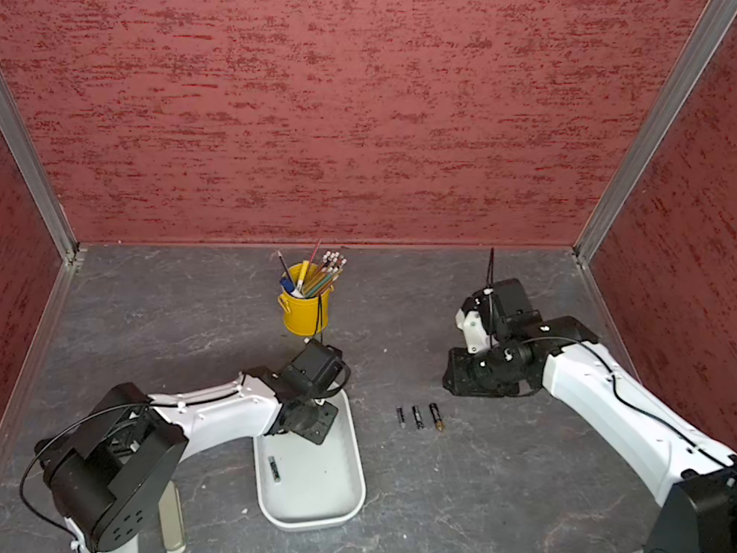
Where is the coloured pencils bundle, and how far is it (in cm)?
(313, 277), 100.6 cm
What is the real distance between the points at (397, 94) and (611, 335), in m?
0.678
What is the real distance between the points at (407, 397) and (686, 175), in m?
0.636
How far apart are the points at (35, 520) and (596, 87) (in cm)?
107.6
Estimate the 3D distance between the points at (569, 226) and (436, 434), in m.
0.613
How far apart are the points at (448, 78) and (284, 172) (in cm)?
35.9
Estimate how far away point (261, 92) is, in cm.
97.0
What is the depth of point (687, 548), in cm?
43.8
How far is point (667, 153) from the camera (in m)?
1.011
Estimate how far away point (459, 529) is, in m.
0.848
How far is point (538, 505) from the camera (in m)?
0.879
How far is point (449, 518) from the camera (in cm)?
86.1
